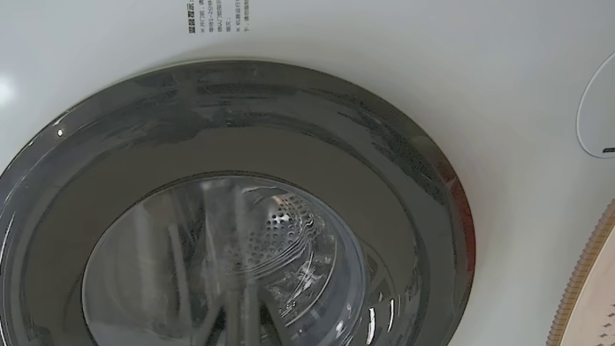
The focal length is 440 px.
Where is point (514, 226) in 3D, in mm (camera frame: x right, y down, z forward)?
(212, 57, 484)

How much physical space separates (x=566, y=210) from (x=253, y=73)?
367 millimetres

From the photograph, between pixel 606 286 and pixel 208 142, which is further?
pixel 606 286

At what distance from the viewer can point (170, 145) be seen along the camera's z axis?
33.1 cm

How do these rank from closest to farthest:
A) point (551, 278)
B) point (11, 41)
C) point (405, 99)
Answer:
point (11, 41)
point (405, 99)
point (551, 278)

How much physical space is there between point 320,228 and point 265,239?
60mm

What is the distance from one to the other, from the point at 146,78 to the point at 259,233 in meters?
0.21

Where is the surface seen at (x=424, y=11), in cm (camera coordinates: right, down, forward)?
(8.9, -12.4, 37.3)

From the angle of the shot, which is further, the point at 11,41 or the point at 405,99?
the point at 405,99

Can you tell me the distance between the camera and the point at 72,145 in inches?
12.26

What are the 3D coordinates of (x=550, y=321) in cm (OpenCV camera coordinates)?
(29.7, 18.4, 56.4)

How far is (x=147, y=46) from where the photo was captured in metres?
0.34

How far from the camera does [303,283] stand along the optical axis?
494mm

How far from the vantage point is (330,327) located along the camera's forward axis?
50.5cm

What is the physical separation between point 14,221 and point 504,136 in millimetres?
437

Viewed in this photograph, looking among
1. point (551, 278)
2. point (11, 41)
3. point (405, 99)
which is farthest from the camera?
point (551, 278)

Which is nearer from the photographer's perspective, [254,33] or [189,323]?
[254,33]

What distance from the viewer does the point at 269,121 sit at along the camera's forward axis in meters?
0.34

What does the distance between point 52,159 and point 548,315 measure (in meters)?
0.57

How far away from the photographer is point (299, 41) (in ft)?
1.18

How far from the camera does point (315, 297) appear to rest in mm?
502

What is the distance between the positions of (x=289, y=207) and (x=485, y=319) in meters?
0.28

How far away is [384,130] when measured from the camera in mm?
364
